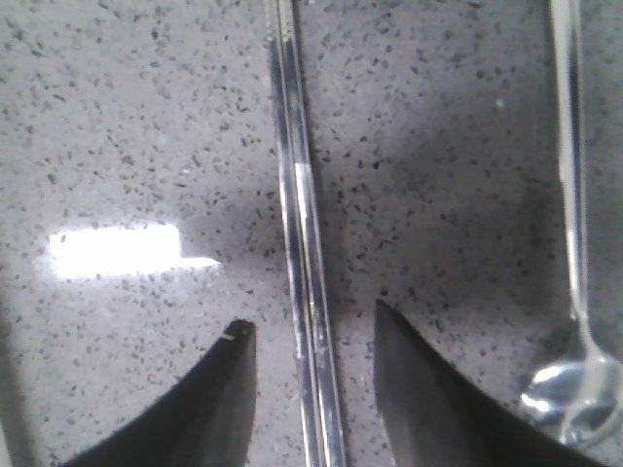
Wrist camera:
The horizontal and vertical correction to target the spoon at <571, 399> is 8 centimetres to the right and 4 centimetres down.
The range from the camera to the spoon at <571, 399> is 16 centimetres.
